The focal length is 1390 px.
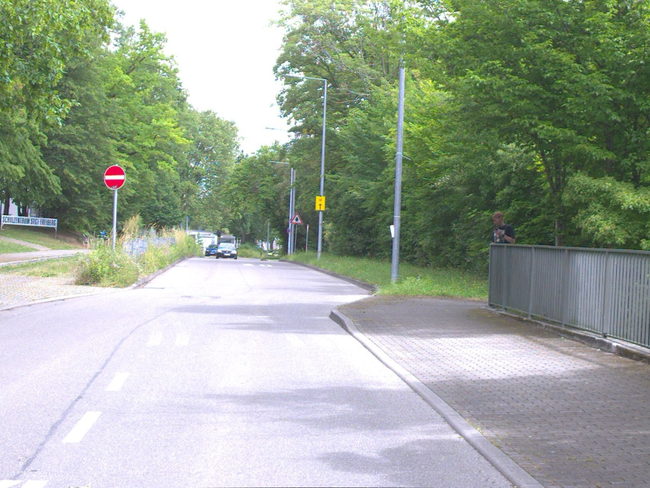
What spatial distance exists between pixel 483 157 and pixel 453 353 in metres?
17.1

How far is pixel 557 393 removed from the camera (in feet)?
41.1

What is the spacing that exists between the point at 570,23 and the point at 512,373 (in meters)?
6.83

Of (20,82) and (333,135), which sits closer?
(20,82)

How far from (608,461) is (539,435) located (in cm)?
120

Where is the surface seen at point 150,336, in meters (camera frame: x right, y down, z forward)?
(-2.35, 1.23, 18.65)

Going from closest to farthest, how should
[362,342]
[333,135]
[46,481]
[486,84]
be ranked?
[46,481]
[362,342]
[486,84]
[333,135]

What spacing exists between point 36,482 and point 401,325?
40.8ft

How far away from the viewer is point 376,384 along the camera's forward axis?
531 inches

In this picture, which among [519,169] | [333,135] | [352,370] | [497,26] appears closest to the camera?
[352,370]

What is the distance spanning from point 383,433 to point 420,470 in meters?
1.56

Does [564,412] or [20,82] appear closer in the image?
[564,412]

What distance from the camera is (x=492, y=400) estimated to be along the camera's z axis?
12.1 meters

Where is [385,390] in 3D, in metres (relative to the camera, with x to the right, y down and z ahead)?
(0.56, 1.36, 13.00)

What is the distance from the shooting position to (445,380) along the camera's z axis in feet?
45.0

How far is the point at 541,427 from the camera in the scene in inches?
420

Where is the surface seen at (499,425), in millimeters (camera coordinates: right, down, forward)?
(1335, 1380, 10697)

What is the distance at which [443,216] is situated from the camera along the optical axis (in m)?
40.3

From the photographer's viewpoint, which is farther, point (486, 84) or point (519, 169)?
point (519, 169)

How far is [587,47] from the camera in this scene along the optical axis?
19917 mm

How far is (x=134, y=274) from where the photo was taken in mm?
31940

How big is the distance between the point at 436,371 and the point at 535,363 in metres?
1.21

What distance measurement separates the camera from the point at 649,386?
13.0m
